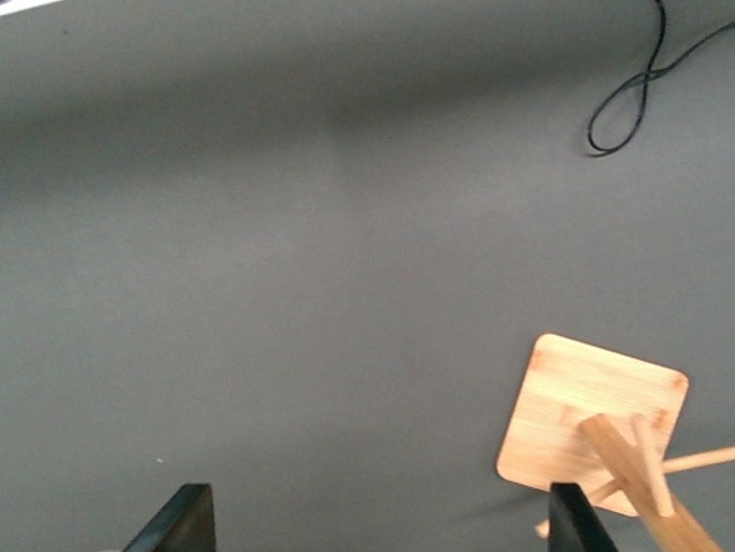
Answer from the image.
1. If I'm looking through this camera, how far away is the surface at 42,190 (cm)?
Close to 64.9 centimetres.
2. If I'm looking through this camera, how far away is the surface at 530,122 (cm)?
Close to 57.7 centimetres.
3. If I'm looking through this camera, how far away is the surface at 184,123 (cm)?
Close to 62.5 centimetres.
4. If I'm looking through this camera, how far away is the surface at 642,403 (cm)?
Close to 56.0 centimetres.
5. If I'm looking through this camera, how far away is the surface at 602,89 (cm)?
Close to 56.6 centimetres.
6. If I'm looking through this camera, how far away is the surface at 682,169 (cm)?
Close to 55.8 centimetres.
